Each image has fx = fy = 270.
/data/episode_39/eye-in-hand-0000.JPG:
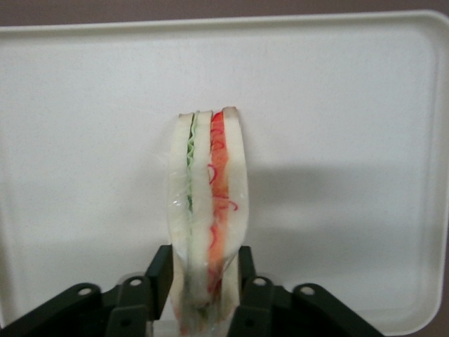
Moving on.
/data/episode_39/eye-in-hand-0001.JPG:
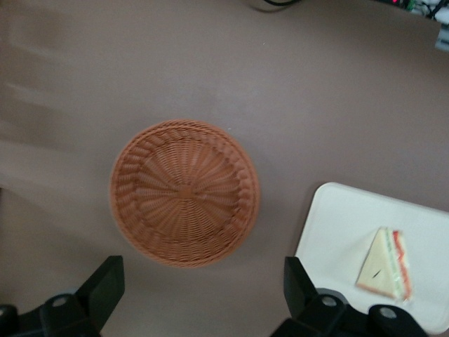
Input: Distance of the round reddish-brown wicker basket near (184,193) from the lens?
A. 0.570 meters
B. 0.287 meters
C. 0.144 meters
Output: A. 0.570 meters
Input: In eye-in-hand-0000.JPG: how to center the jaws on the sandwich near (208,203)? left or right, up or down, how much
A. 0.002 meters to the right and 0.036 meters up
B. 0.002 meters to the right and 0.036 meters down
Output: A. 0.002 meters to the right and 0.036 meters up
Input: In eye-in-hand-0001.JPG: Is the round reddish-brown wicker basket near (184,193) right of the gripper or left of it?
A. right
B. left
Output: B. left
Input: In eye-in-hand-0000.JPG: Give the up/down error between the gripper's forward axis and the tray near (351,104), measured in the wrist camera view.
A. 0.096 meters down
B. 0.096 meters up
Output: B. 0.096 meters up
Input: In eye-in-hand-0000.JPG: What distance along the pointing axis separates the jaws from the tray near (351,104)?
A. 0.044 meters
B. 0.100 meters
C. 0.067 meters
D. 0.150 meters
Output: C. 0.067 meters
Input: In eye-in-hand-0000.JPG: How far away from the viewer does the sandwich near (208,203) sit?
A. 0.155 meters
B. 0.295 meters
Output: A. 0.155 meters
